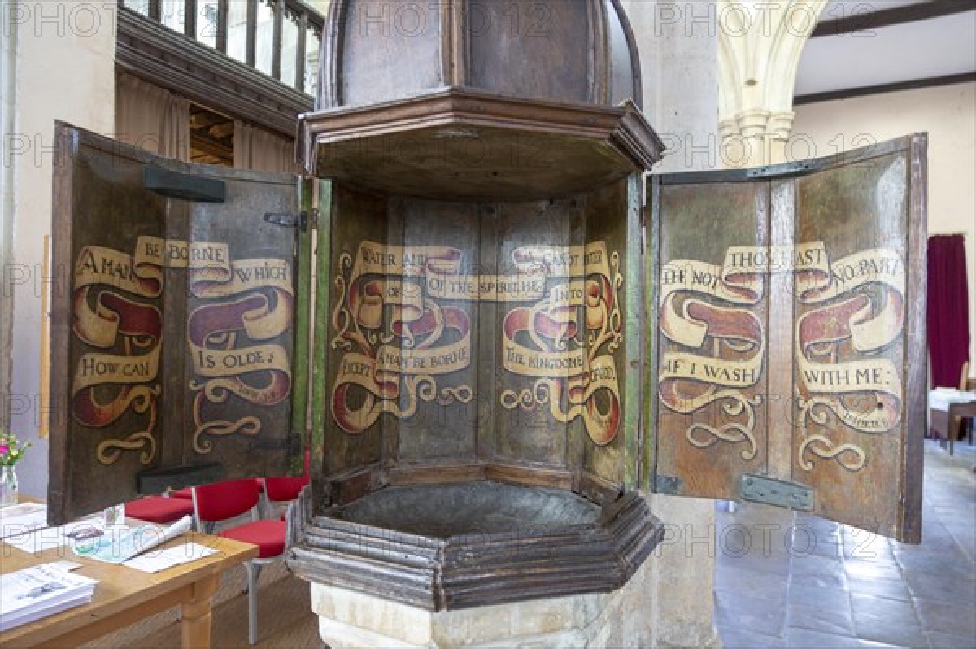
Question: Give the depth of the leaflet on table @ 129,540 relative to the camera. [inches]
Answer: That's 79.1 inches.

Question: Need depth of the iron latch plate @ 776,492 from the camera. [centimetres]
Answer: It's about 152.0 centimetres away.

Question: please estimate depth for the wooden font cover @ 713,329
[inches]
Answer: 62.5 inches, roughly.

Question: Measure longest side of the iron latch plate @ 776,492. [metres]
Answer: around 0.135 metres

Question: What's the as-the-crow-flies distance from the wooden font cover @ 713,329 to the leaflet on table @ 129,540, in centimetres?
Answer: About 143.7 centimetres.

